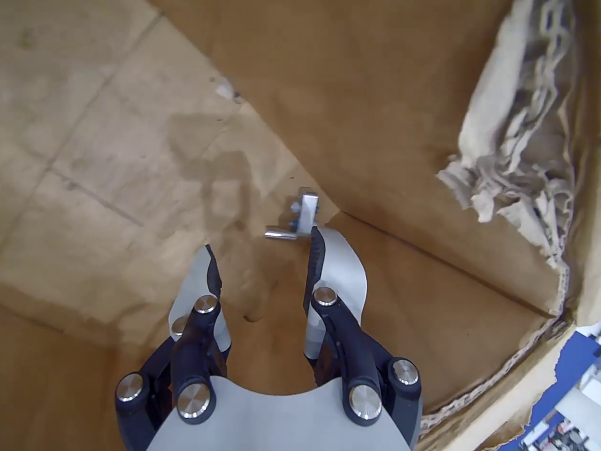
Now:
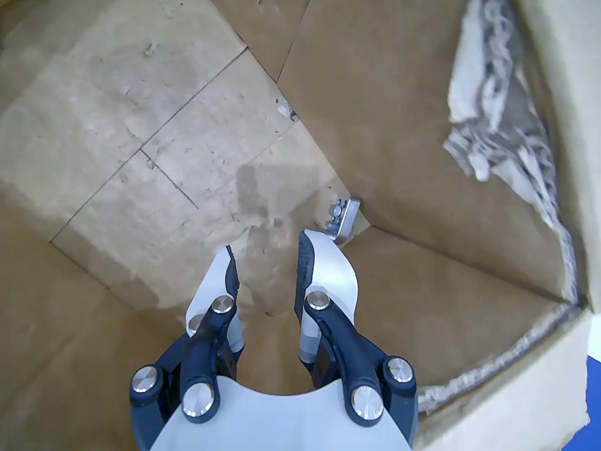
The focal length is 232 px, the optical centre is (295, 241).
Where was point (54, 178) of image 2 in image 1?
out of view
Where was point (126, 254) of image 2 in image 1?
[67, 292]
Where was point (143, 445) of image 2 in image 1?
on the gripper
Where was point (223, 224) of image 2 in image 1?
[176, 238]
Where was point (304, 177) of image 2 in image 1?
[260, 170]
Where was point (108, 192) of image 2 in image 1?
[24, 227]
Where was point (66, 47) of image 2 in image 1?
out of view
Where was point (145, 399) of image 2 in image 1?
on the gripper
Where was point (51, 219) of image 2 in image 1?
out of view
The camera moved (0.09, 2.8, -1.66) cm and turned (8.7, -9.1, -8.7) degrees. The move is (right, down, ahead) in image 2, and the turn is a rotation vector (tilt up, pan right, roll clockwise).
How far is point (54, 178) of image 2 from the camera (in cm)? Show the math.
In image 1: out of view, so can't triangulate
Depth by eye ~ 16.7 cm
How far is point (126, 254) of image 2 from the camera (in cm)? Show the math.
In image 1: (67, 292)
Lens distortion: too large to triangulate
Depth by eye ~ 19.4 cm
